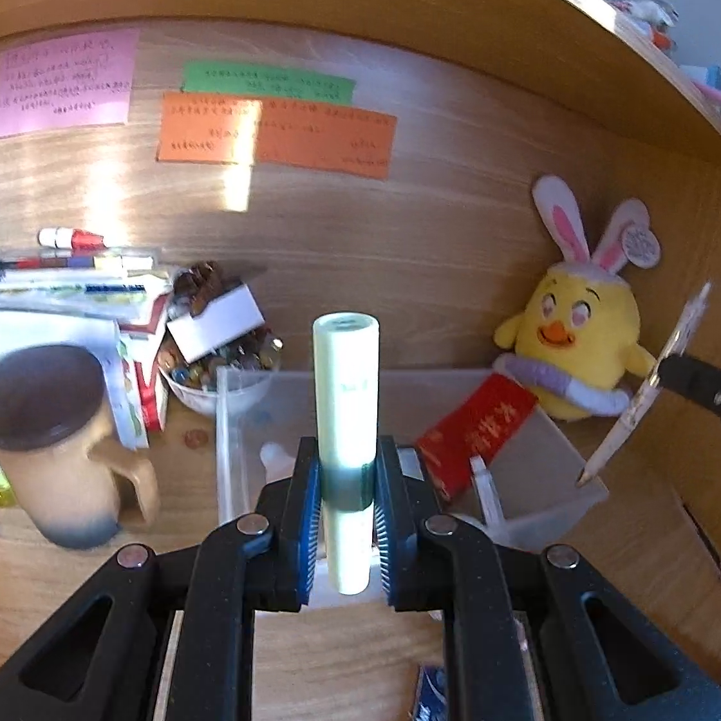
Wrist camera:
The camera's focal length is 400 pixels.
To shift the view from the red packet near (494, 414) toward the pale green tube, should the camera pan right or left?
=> Left
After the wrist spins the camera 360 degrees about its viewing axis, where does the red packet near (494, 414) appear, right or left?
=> Right
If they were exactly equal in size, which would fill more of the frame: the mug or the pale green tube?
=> The pale green tube
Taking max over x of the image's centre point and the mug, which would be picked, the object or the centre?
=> The centre
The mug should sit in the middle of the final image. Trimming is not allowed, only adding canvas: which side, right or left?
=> Left
